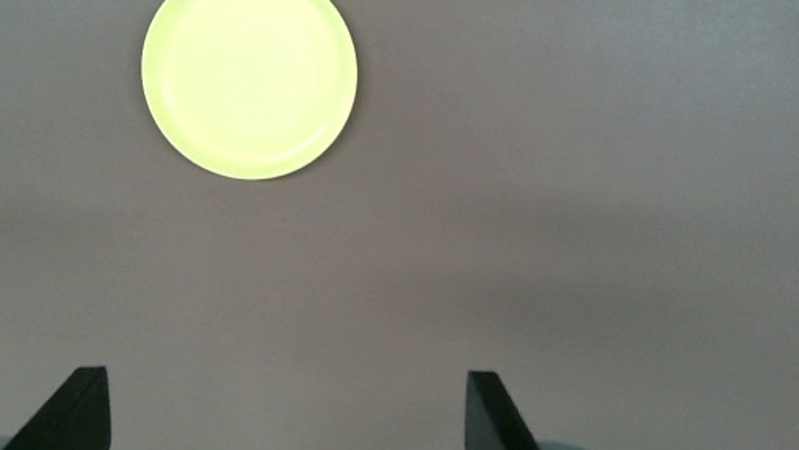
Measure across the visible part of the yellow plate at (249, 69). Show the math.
Actual size ≈ 18.8 cm
Edges: (141, 71), (357, 71)
Size in pixels = 357 - 141 = 216 px
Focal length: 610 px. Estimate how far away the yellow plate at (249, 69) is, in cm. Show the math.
Depth = focal length × actual size / size in pixels = 610 × 18.8 / 216 = 53.1 cm
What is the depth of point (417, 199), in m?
0.558
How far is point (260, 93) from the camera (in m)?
0.539
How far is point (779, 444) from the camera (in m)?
0.594
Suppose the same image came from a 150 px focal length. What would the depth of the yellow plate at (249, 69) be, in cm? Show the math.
Depth = focal length × actual size / size in pixels = 150 × 18.8 / 216 = 13.1 cm
